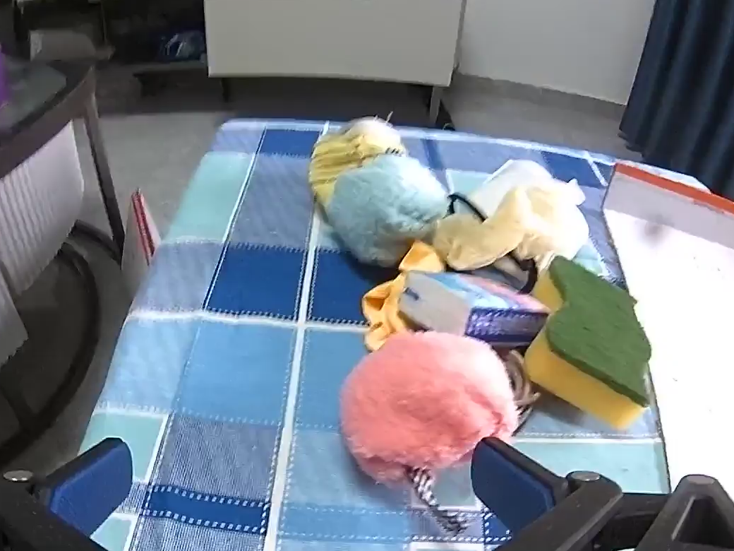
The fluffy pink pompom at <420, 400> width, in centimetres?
About 7.3 cm

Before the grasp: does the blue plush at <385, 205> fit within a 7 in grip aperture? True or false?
True

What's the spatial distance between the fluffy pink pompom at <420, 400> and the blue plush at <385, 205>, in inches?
About 5.5 in

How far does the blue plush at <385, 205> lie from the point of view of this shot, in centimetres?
About 30.2 cm

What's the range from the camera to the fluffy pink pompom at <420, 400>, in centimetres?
About 20.3 cm

